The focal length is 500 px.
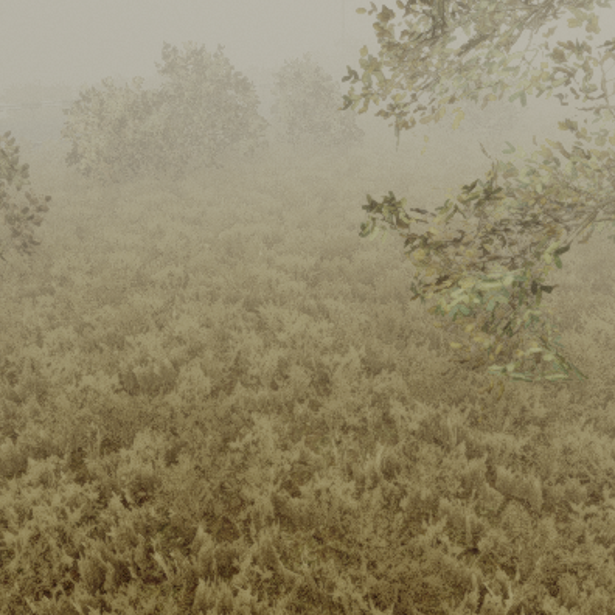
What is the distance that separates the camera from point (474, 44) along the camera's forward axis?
18.3ft

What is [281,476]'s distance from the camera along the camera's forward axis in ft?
15.4

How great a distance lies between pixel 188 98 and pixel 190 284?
25.8 feet

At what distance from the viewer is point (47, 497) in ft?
12.5

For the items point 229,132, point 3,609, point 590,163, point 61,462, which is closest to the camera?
point 3,609

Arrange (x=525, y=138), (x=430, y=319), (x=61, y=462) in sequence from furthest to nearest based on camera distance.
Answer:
(x=525, y=138) > (x=430, y=319) > (x=61, y=462)

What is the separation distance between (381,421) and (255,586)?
7.66 feet

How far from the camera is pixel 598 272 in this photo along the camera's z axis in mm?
9078

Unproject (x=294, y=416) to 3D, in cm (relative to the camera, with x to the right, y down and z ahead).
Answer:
(-18, 122, 571)

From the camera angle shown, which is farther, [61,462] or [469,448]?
[469,448]

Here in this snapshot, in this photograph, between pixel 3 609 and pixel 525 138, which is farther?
pixel 525 138

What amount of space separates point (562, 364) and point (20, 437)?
5167mm

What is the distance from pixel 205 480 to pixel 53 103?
89.2ft

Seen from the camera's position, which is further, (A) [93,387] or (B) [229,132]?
(B) [229,132]

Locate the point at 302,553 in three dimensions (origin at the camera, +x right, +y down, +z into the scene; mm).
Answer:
(-66, 1996, 4177)

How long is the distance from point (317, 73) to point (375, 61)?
1319 centimetres

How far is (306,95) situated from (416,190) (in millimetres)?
7045

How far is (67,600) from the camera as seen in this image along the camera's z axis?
3590 mm

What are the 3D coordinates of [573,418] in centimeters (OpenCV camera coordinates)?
(273, 113, 547)

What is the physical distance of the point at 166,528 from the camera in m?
4.41

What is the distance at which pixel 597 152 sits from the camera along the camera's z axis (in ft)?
17.9

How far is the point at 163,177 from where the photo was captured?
1394 centimetres
